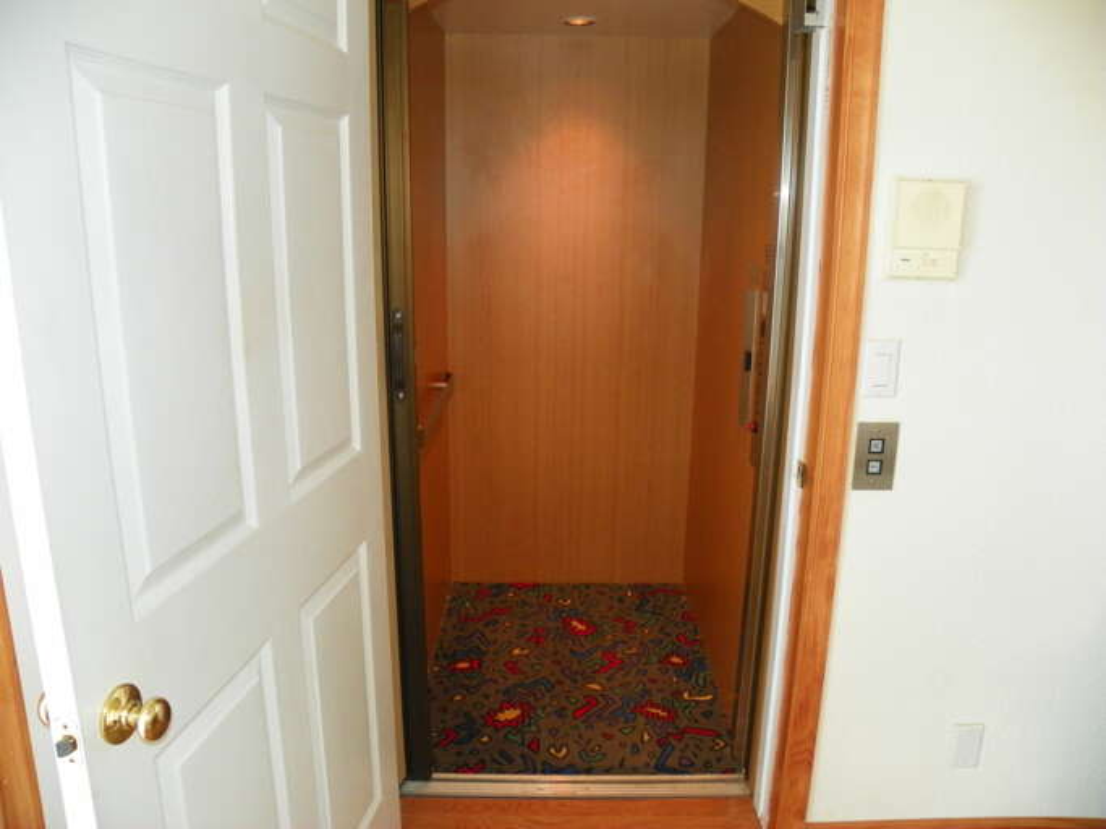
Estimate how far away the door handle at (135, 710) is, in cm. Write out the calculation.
Opposite edges: (99, 715), (171, 715)
True span ≈ 8.0 cm
Apparent span = 171 - 99 = 72 px
Focal length ≈ 830 px
Distance from the camera = focal length × true span / apparent span = 830 × 8.0 / 72 = 92.2 cm
